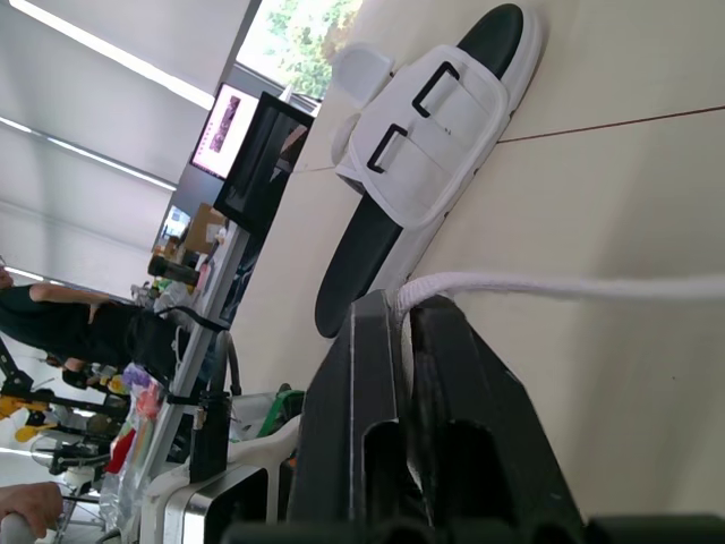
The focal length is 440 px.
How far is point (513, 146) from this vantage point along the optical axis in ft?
0.865

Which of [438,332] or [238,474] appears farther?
[238,474]

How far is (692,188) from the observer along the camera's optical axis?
16.2 cm

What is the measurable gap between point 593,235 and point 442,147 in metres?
0.115

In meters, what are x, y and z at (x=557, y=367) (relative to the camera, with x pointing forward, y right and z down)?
(0.184, 0.080, 0.038)

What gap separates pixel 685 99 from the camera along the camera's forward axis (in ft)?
0.581

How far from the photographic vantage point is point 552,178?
0.226 m

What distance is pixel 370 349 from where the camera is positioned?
7.3 cm

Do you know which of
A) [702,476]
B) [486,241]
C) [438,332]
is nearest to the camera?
[438,332]

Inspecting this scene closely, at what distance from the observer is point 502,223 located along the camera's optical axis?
24.9cm

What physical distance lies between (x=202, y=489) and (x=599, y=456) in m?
0.147

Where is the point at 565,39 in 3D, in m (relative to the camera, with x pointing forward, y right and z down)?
(0.256, 0.117, -0.139)

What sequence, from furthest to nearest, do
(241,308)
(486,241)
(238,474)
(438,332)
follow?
(241,308)
(486,241)
(238,474)
(438,332)

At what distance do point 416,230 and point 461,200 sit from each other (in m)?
0.036

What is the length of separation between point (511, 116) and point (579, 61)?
47 millimetres

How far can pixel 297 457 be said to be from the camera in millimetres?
63

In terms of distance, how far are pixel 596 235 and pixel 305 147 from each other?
0.592m

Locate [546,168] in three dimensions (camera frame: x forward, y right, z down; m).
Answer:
(0.233, 0.095, -0.057)

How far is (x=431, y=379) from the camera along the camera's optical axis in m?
0.069

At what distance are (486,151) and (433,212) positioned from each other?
0.051 meters

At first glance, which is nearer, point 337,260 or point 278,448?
point 278,448

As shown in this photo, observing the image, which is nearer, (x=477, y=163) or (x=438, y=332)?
(x=438, y=332)

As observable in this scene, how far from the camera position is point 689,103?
176 mm
